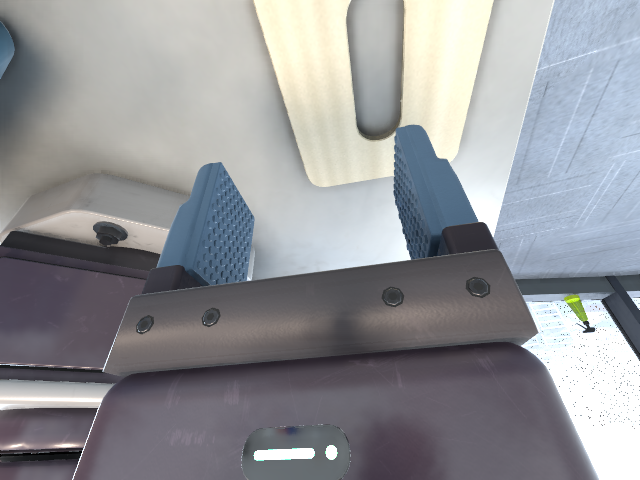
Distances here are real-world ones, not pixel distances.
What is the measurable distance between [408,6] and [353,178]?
0.415 ft

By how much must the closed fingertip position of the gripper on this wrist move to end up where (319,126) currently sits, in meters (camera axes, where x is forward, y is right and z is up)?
(0.087, 0.002, 0.059)

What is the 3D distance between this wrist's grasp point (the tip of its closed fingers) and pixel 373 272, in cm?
7.2

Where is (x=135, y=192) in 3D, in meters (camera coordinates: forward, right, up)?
(0.256, -0.166, 0.043)

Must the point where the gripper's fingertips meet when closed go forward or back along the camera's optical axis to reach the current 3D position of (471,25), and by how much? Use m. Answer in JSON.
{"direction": "forward", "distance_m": 0.037}

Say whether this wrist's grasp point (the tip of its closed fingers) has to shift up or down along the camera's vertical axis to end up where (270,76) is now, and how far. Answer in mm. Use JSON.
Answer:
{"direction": "up", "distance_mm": 83}

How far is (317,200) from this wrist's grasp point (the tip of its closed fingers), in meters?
0.163

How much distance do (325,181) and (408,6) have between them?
0.135 metres

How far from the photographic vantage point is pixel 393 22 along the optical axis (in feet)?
0.557

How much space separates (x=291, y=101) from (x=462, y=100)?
0.399ft

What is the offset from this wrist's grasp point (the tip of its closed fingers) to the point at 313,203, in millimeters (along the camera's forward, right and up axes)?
(166, -4, 11)

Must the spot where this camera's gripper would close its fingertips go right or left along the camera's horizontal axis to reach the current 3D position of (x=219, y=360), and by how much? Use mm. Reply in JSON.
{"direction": "left", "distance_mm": 19}

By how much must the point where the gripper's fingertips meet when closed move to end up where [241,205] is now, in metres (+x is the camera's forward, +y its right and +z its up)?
(0.004, -0.034, -0.011)

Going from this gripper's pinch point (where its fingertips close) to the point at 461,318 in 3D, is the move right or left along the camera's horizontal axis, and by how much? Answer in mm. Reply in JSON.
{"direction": "right", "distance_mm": 31}

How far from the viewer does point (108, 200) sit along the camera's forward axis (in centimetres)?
24.1

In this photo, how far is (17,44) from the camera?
0.173 m

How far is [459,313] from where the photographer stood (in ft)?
0.190

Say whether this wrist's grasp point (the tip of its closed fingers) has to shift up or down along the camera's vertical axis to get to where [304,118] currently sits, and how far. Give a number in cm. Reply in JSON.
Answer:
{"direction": "up", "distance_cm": 6.2}

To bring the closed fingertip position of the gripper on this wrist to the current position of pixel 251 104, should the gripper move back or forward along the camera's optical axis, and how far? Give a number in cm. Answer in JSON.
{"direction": "forward", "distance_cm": 7.9}

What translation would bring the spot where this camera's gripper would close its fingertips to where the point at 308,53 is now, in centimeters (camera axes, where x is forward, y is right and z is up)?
(4.7, -0.5, 8.8)
